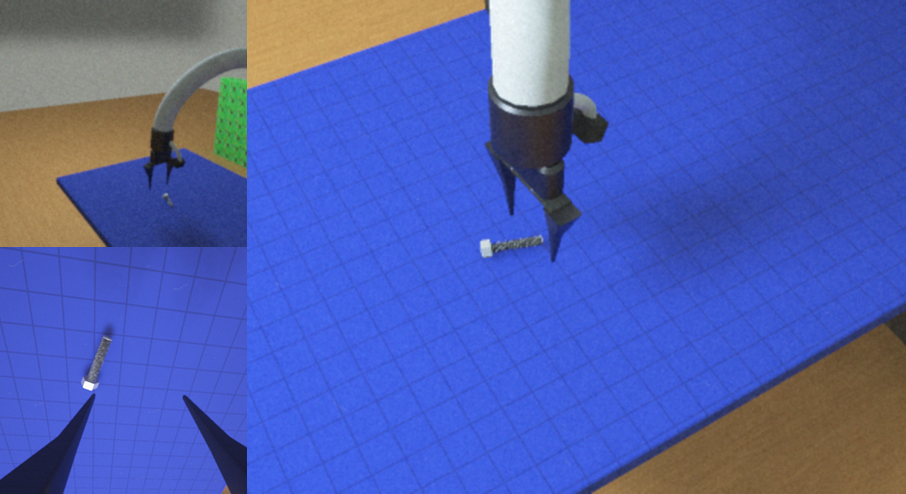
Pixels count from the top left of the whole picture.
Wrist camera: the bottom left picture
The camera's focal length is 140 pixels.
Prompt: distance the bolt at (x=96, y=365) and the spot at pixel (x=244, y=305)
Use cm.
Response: 18.7

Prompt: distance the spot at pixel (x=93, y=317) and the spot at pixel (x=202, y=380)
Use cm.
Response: 16.8

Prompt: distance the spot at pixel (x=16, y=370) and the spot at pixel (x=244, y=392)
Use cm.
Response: 32.3

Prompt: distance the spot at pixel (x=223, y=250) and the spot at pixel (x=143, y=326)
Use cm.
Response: 10.8

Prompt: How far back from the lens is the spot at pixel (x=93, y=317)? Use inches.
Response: 6.6

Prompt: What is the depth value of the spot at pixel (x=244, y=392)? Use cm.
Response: 20.4

